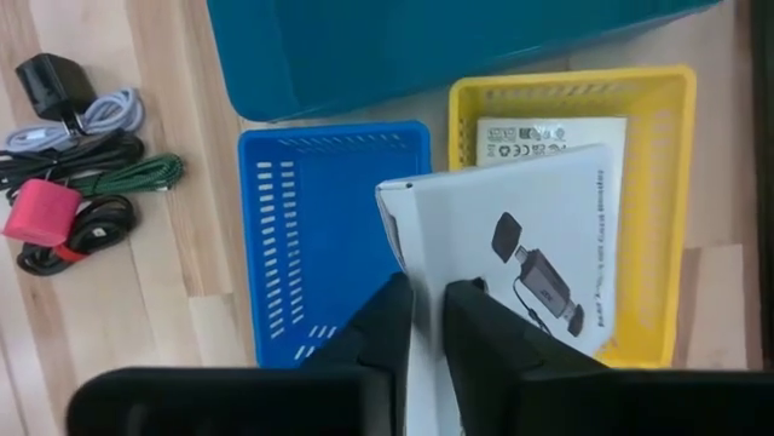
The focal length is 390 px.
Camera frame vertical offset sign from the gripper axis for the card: up
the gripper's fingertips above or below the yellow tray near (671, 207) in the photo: below
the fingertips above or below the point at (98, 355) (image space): above
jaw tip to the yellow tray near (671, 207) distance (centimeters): 16
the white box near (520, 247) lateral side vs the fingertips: right
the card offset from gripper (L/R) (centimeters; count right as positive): 8
